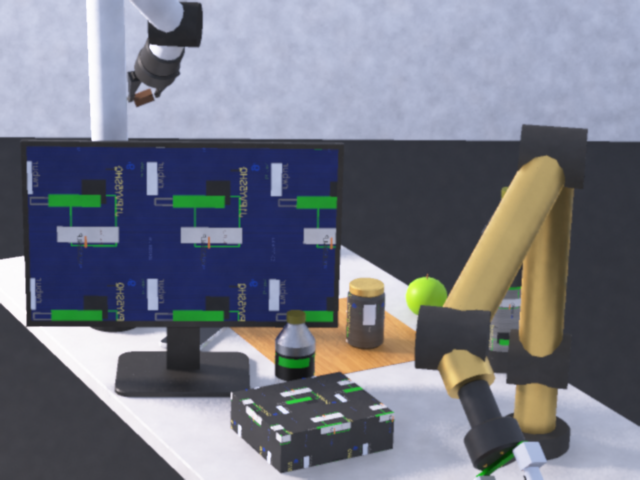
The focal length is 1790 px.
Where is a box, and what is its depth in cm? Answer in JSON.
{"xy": [311, 421], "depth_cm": 266.0}
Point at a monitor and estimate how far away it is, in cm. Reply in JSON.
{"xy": [181, 247], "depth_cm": 287.3}
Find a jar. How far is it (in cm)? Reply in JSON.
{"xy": [365, 313], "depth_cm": 304.9}
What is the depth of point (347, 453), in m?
2.680
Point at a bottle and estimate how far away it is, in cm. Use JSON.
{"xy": [294, 350], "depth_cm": 281.6}
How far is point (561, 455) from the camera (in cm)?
270.5
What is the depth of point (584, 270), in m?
5.484
